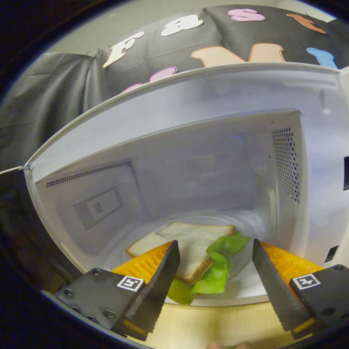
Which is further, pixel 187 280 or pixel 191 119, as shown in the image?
pixel 187 280

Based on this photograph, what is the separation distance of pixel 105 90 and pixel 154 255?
2.741 feet

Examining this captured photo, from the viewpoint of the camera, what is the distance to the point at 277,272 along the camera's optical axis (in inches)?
2.56

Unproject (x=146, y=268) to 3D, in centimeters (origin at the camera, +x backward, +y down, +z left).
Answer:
(-9.6, 7.7, 2.6)

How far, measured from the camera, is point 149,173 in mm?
432

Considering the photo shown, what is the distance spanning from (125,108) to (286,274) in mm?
157

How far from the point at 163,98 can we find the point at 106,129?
0.044m

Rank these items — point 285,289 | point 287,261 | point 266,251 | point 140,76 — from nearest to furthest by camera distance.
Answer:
point 285,289, point 287,261, point 266,251, point 140,76

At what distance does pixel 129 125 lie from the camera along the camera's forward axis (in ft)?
0.287

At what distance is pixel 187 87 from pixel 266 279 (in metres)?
0.153

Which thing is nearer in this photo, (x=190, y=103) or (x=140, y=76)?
(x=190, y=103)

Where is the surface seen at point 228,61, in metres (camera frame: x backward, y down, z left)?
(-0.394, -0.465, -0.150)

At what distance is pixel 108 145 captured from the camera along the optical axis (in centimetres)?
9.7

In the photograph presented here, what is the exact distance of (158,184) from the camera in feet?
1.438

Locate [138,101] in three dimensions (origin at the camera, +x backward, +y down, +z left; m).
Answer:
(-0.080, -0.047, 0.024)

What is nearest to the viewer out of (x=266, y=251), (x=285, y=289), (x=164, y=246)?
(x=285, y=289)

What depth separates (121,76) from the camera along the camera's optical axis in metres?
0.582

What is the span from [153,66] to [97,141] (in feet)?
2.087

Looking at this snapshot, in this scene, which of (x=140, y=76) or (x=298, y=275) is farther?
(x=140, y=76)

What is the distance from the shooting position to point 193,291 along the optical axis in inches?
4.44

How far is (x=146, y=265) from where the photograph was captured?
0.101m

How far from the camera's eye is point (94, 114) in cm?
9.1

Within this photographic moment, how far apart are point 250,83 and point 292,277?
0.437 feet
